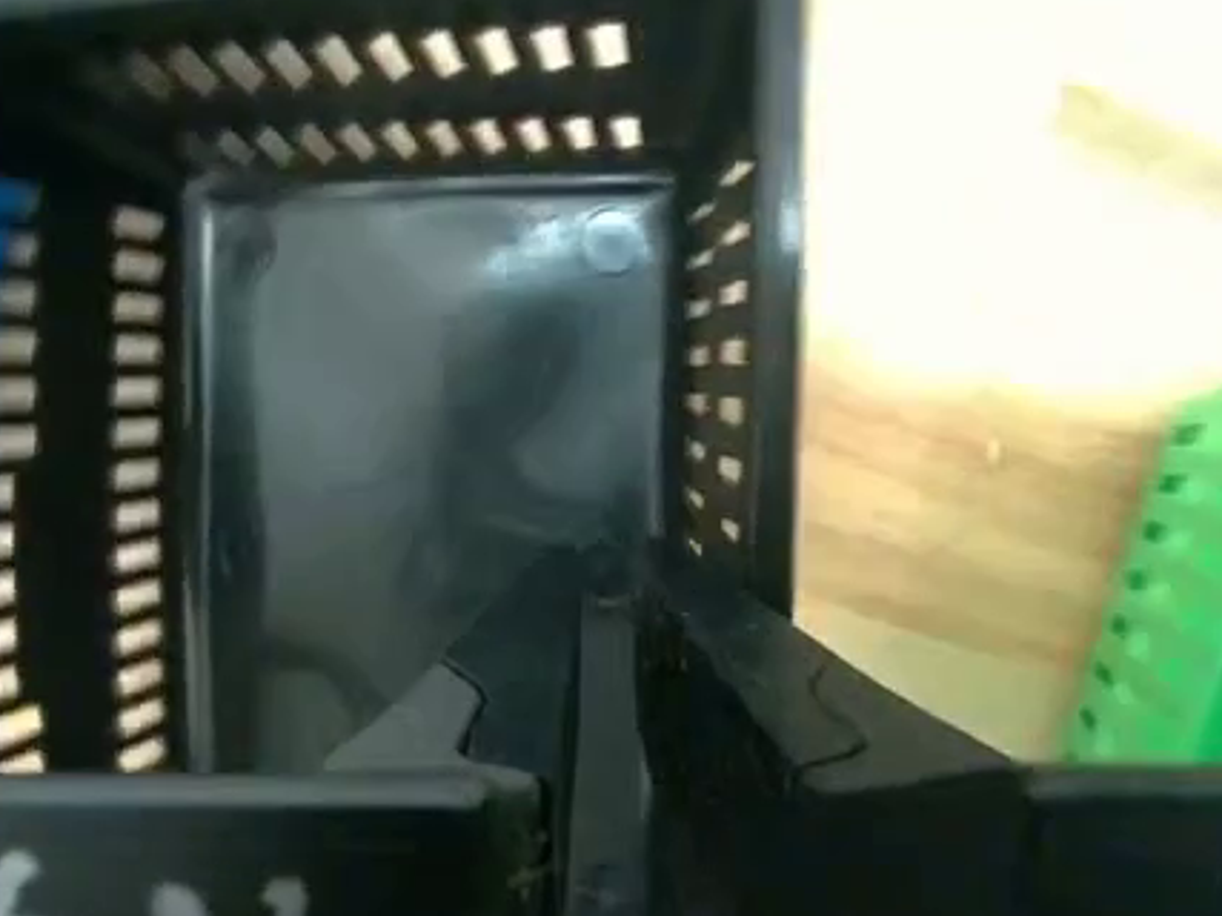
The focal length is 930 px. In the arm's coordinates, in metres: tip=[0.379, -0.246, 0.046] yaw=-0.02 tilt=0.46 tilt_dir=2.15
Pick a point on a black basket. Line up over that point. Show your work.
Black basket: at (364, 362)
Spot straight below the gripper: (653, 535)
Gap right in the picture: about -0.051 m
Gap up in the picture: about 0.029 m
Picture right, in the arm's axes = (cos(yaw), sin(yaw)) = (cos(-0.02), sin(-0.02)) = (1.000, -0.020)
Picture up, in the arm's axes = (-sin(yaw), cos(yaw)) = (0.020, 1.000)
Move = gap right * picture right + gap up * picture up = -0.051 * (1.000, -0.020) + 0.029 * (0.020, 1.000) = (-0.050, 0.030) m
Target = tip + move = (0.379, -0.246) + (-0.050, 0.030) = (0.329, -0.216) m
Distance to move = sqrt((-0.050)^2 + 0.030^2) = 0.058 m
Lined up already (within 0.02 m)? 0.058 >= 0.02, so no
